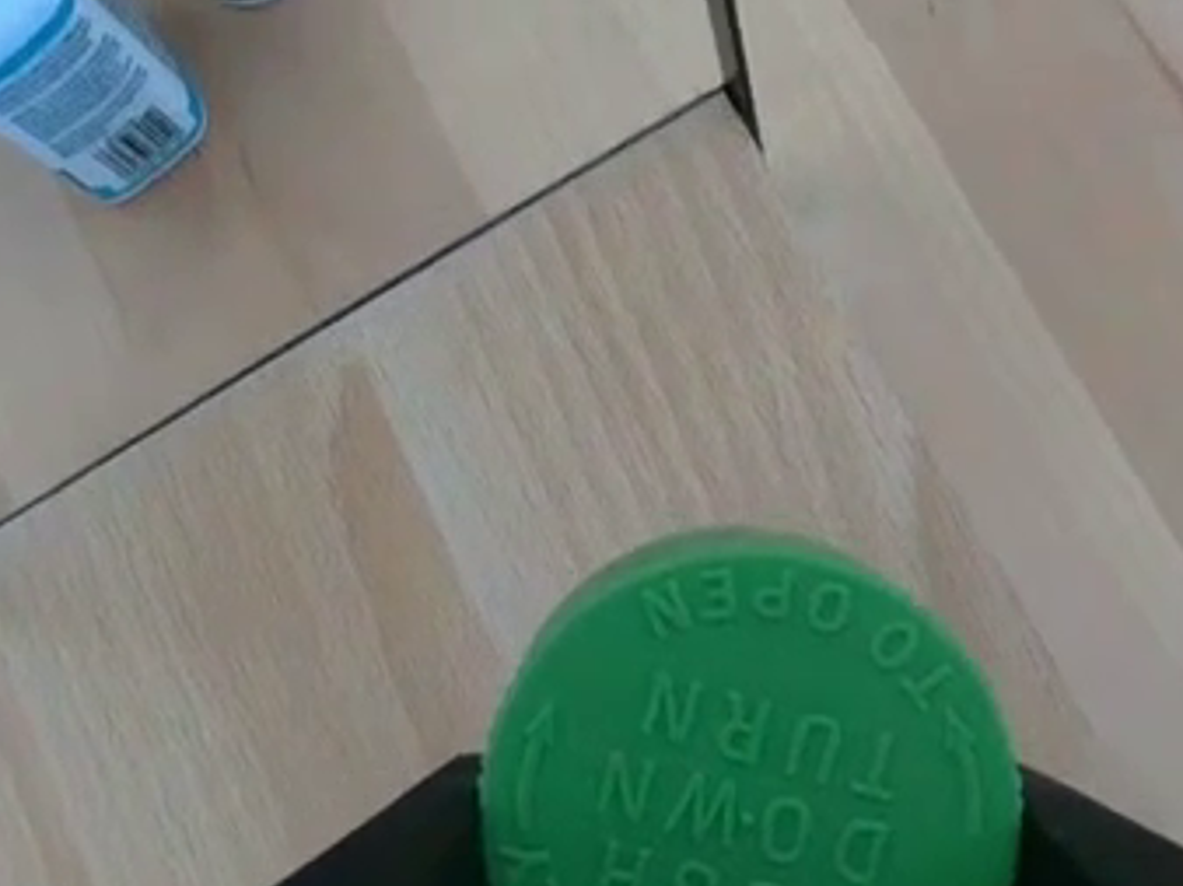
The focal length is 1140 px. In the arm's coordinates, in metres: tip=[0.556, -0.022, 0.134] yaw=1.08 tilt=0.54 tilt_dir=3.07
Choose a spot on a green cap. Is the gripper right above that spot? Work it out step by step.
Green cap: pixel (750, 772)
Where the gripper would land: (742, 807)
Error right in the picture: about 0.003 m
Error up in the picture: about 0.004 m
Picture right, in the arm's axes = (cos(yaw), sin(yaw)) = (cos(1.08), sin(1.08)) = (0.471, 0.882)
Picture up, in the arm's axes = (-sin(yaw), cos(yaw)) = (-0.882, 0.471)
Move = error right * picture right + error up * picture up = 0.003 * (0.471, 0.882) + 0.004 * (-0.882, 0.471) = (-0.002, 0.005) m
Target = tip + move = (0.556, -0.022) + (-0.002, 0.005) = (0.554, -0.017) m
Length of the move = sqrt((-0.002)^2 + 0.005^2) = 0.005 m
Lined up (within 0.02 m)? 0.005 < 0.02, so yes
